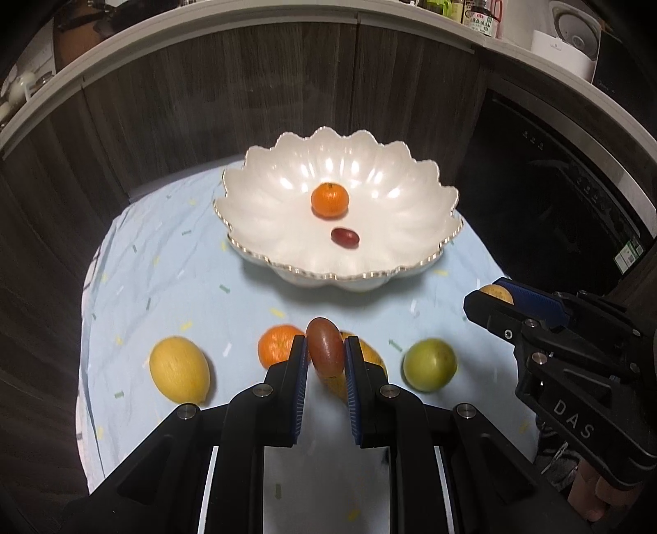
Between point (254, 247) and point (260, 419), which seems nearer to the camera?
point (260, 419)

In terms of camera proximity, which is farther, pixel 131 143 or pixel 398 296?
pixel 131 143

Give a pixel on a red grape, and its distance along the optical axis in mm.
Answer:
[345,237], 278 mm

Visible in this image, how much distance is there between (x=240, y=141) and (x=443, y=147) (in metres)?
0.602

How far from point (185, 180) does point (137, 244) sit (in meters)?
0.156

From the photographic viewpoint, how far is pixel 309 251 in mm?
283

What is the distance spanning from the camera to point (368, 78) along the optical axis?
1.431 ft

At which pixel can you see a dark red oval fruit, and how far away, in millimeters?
[325,347], 113 millimeters

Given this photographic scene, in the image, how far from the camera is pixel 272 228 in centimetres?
30.1

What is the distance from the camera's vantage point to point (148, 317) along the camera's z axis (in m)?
0.231

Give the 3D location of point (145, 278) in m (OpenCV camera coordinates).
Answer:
(-0.226, -0.001, 0.259)

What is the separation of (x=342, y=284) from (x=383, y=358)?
0.080m

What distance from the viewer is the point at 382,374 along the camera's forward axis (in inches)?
3.54

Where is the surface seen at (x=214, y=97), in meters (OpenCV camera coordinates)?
(-0.225, -0.370, 0.378)

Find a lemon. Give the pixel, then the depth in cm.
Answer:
[180,369], 16.4 cm

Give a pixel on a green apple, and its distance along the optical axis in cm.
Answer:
(429,364), 18.1 cm

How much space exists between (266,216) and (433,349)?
24.5cm

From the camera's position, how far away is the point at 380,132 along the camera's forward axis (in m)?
0.575

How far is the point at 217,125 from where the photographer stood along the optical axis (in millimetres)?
433

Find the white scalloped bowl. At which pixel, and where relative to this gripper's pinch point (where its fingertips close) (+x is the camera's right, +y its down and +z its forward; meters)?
(271, 214), offset (-0.069, -0.119, 0.185)

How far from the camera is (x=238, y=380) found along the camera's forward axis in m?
0.205
